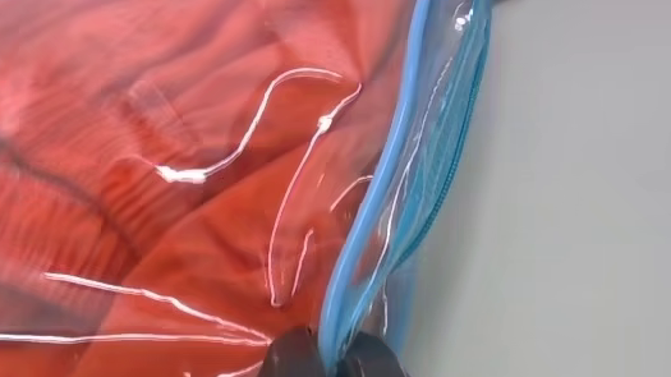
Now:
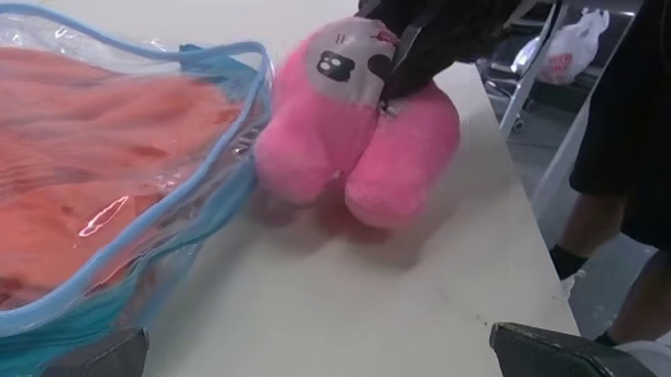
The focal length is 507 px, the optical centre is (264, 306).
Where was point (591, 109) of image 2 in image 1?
out of view
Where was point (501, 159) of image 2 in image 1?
out of view
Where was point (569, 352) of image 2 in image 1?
on the gripper
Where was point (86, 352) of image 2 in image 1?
on the gripper
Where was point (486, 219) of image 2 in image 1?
out of view
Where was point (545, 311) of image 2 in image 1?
out of view
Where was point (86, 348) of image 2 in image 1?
on the gripper
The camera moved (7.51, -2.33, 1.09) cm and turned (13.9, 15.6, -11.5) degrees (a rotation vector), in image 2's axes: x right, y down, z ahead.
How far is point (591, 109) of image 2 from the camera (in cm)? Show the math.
Same point in image 1: out of view, so can't triangulate
Depth ~ 92.7 cm
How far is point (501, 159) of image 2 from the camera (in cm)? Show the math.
Same point in image 1: out of view, so can't triangulate
Depth ~ 28.5 cm
